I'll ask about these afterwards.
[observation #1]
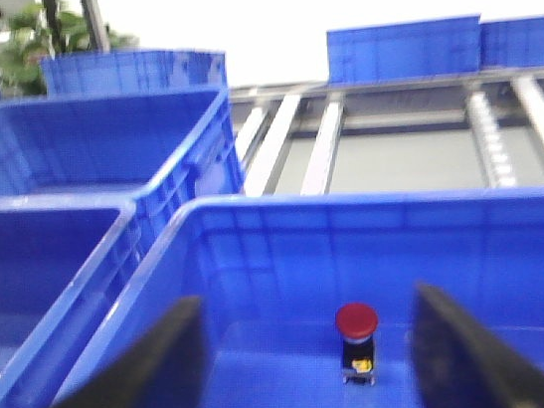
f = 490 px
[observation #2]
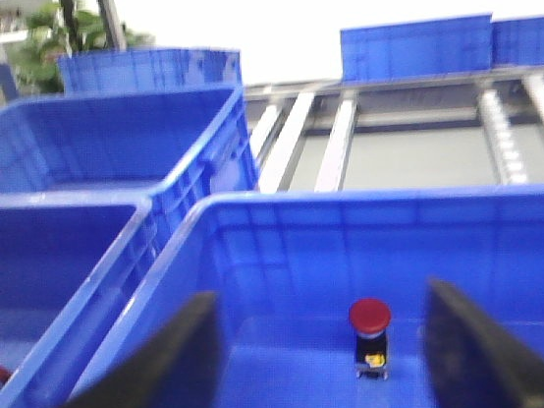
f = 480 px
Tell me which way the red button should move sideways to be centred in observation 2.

left

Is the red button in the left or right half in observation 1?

right

